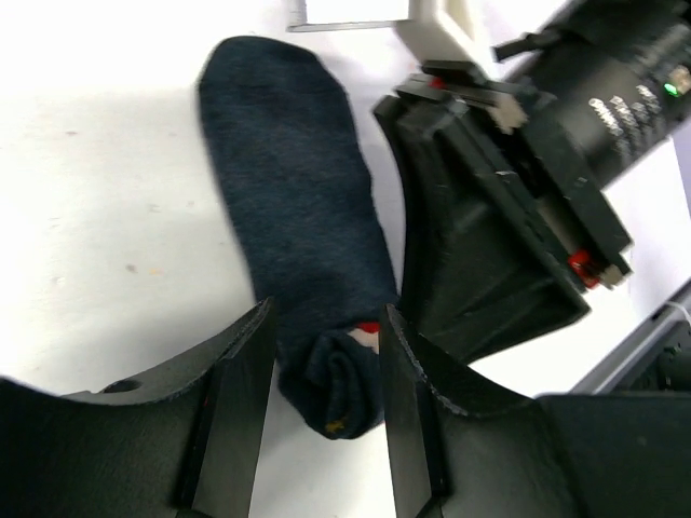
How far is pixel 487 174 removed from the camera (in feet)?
0.429

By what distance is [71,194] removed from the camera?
144 mm

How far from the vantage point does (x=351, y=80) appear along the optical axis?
0.227 m

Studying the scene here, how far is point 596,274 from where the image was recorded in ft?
0.507

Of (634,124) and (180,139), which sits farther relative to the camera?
(180,139)

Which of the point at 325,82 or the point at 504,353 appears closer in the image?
the point at 325,82

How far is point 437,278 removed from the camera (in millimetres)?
160

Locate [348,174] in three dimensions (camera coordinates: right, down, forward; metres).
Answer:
(0.002, -0.045, 0.216)

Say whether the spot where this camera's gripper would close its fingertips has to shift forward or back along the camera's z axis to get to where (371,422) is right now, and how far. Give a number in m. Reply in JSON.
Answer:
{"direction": "forward", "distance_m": 0.025}

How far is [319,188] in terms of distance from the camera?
0.203m

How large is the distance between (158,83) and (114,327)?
0.096 metres

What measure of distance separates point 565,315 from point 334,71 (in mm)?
162

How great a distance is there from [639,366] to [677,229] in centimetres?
24.1

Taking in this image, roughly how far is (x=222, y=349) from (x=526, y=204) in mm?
103

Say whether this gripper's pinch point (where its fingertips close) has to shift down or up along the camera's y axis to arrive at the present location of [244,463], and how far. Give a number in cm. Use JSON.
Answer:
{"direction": "down", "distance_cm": 3.3}

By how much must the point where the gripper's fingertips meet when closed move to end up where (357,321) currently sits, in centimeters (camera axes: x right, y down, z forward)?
(1.3, 1.1, 5.6)

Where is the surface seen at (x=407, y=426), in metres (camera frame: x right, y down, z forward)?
(0.013, 0.033, 0.083)

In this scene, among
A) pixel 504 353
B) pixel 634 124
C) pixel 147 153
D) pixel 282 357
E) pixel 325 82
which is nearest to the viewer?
pixel 634 124

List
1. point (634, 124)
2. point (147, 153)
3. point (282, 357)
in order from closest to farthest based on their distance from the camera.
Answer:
point (634, 124), point (147, 153), point (282, 357)

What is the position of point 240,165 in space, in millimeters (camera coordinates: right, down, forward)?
(-44, -41, 179)

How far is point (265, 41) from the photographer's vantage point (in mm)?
196

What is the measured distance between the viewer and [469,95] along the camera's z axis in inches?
5.16

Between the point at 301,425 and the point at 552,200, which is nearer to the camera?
the point at 552,200

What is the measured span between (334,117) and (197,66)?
0.231ft

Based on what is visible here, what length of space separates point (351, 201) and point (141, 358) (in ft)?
0.393

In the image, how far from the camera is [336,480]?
0.193 m

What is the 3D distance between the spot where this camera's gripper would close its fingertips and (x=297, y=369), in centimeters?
4.7
